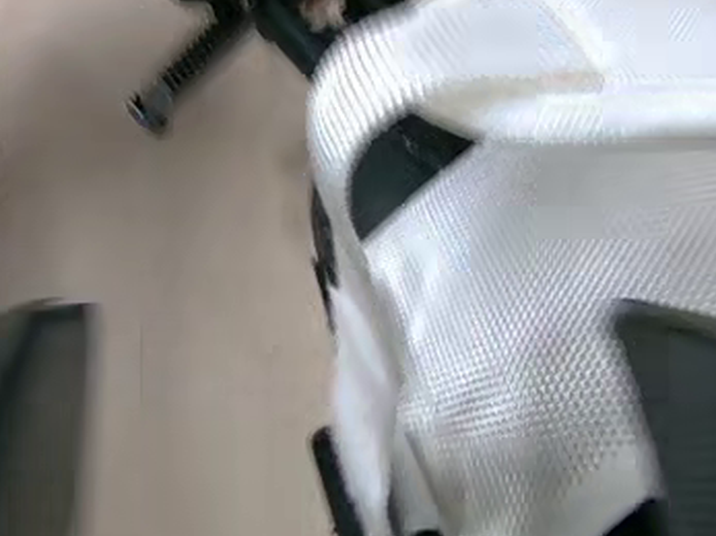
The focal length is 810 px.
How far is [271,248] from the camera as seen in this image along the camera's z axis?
0.783ft

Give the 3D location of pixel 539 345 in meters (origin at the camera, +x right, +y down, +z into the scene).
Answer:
(0.027, 0.012, 0.127)

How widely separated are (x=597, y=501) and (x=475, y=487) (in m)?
0.017

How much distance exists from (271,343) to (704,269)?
5.00 inches

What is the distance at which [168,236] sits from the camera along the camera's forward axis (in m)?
0.258

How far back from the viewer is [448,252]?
150 millimetres

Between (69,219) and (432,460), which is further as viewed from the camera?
(69,219)

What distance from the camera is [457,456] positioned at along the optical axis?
0.126m

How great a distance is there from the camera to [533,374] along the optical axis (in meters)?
0.125

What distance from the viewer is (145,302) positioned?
0.251 meters

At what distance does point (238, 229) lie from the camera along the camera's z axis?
0.246m

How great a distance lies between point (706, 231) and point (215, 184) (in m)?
0.164

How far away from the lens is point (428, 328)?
141mm

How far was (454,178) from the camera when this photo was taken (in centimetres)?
16.3

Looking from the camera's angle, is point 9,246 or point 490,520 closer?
point 490,520

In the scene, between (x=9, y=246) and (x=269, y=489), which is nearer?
(x=269, y=489)

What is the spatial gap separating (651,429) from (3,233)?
26.3cm

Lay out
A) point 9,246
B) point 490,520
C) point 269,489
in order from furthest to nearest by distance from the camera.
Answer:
point 9,246
point 269,489
point 490,520

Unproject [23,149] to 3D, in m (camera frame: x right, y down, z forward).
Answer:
(-0.133, -0.047, 0.310)

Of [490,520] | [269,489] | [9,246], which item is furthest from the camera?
[9,246]

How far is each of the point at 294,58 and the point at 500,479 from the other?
0.112 metres

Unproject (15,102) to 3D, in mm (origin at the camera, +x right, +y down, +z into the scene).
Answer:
(-144, -70, 326)

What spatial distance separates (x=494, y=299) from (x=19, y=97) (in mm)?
261
